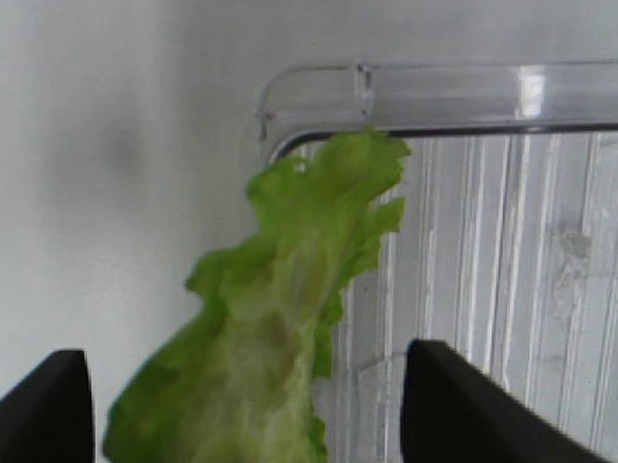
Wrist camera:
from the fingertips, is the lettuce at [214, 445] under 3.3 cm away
Yes.
